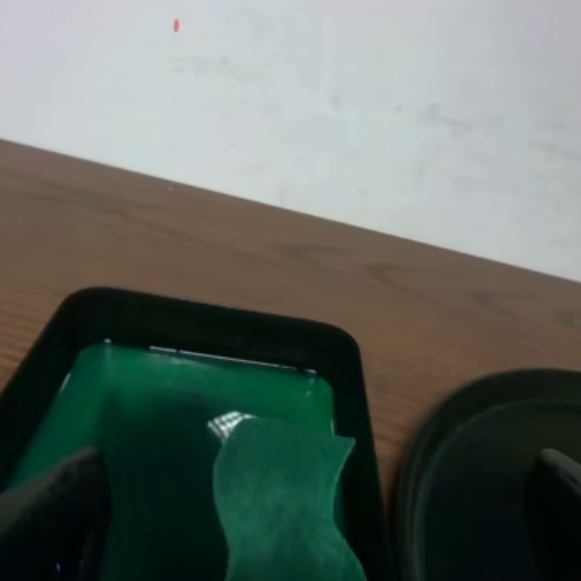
Operator: Would a 60 millimetres advance of the TCP along its approach vector fall short of the green wavy-edged sponge cloth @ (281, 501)? Return a boolean.
Robot: True
Operator: Would a 300 millimetres advance of the TCP along its approach vector fall short of the small rectangular dark green tray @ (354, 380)? Return a boolean.
Robot: False
Operator: Would the gripper have to move left or right to meet the green wavy-edged sponge cloth? Reply in plain English.
Robot: The green wavy-edged sponge cloth lies to the gripper's left.
Operator: In the picture from the camera on the wrist, what's the up/down difference between the green wavy-edged sponge cloth and the gripper's direction line? Reply in plain English.
Robot: In the gripper's frame, the green wavy-edged sponge cloth sits relative to its pointing line, up or down, at 126 millimetres down.
Operator: Is it a move to the right to line the TCP up with the small rectangular dark green tray? Return a boolean.
Robot: True
